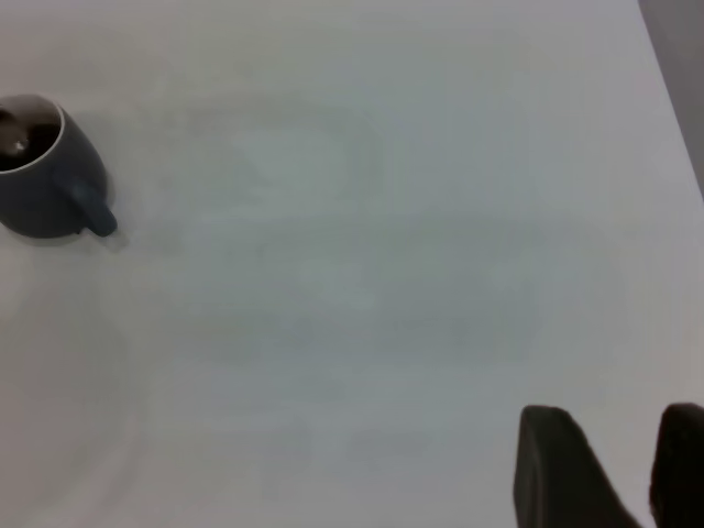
Question: Give me the depth of point x=394, y=162.
Answer: Around 60.2 cm

Question: Compute the norm of the vector from point x=90, y=395 to the cup located at x=50, y=177.
Answer: Around 16.3 cm

Question: How far from point x=414, y=285 is point x=155, y=405?
Answer: Around 21.7 cm

